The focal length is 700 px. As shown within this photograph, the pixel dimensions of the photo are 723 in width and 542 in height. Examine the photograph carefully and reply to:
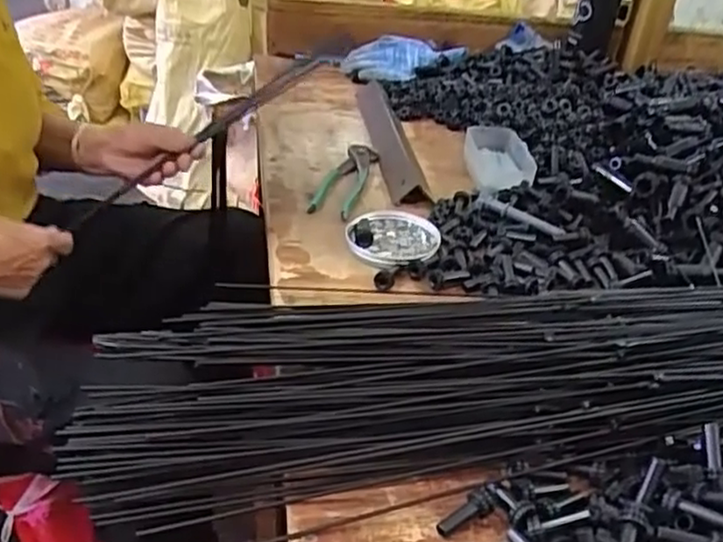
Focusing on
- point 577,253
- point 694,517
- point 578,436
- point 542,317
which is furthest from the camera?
point 577,253

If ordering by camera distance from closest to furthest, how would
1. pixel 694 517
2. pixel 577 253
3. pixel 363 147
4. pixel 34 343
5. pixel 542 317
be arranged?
pixel 694 517 → pixel 542 317 → pixel 577 253 → pixel 34 343 → pixel 363 147

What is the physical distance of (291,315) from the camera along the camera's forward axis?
1.816ft

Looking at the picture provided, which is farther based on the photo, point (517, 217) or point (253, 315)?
point (517, 217)

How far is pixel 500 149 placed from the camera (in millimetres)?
857

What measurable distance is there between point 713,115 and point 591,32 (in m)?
0.352

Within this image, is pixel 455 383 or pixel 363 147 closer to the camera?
pixel 455 383

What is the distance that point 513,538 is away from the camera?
1.352 ft

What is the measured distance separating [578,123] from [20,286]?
2.121 ft

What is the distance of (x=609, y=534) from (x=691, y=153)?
0.485 m

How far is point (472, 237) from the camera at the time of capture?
0.693 meters

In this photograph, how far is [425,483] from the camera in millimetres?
447

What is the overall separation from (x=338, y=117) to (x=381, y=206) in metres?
0.257

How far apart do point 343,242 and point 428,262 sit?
85 millimetres

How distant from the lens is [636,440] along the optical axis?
18.06 inches

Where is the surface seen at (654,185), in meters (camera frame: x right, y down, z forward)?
(0.300, -0.086, 0.716)

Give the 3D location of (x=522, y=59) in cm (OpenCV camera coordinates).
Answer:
(22.8, -29.6, 100.6)

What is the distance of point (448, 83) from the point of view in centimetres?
98.6

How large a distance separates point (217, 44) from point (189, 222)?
101.5cm

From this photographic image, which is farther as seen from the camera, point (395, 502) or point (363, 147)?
point (363, 147)

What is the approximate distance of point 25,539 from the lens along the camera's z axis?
87.2cm

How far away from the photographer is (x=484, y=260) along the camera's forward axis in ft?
2.150

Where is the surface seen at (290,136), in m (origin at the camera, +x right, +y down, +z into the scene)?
(-0.087, -0.164, 0.881)
